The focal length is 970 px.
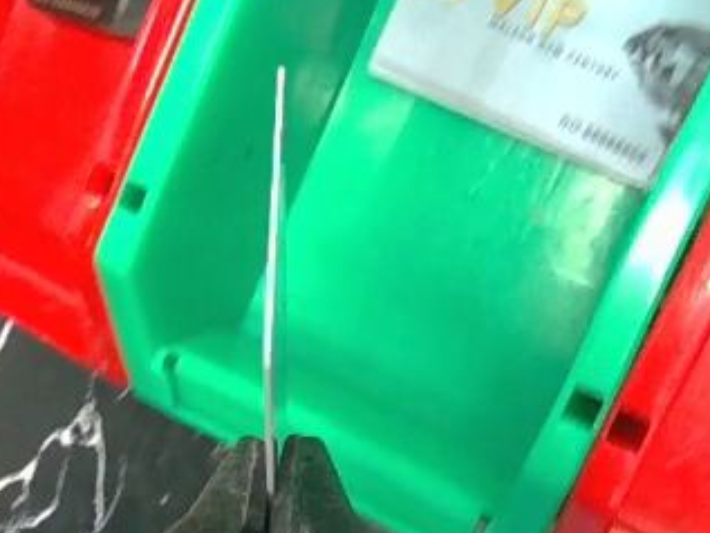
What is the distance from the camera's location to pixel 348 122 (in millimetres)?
292

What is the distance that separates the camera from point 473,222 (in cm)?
28.0

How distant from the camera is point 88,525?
12.38 inches

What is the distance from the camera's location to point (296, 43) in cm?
25.6

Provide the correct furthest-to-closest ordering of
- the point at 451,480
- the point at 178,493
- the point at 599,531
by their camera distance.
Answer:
the point at 178,493 → the point at 451,480 → the point at 599,531

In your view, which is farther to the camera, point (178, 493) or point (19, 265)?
point (178, 493)

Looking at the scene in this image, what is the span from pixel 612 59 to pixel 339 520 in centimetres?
19.6

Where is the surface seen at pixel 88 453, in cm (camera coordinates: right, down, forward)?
(-8.8, 6.2, 31.6)

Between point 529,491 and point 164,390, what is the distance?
4.25 inches

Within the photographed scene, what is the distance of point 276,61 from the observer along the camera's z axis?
0.818 feet

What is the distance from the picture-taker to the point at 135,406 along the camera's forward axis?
1.022 ft

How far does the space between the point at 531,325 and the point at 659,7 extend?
9.1 centimetres

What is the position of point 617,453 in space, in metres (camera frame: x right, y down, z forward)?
(0.052, 0.037, 0.191)

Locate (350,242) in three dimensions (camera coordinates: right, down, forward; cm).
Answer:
(-0.1, -0.7, 29.1)

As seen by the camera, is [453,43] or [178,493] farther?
[178,493]

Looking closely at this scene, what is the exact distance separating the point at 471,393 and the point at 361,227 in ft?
0.191

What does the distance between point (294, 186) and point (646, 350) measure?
133mm

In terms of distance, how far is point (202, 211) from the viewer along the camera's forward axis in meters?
0.245

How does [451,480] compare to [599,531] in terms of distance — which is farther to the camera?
[451,480]

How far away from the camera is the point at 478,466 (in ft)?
0.859

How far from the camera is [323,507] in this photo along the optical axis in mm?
107

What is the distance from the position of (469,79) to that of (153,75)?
94 mm

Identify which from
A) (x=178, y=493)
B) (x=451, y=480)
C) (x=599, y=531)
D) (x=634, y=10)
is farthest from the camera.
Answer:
(x=178, y=493)
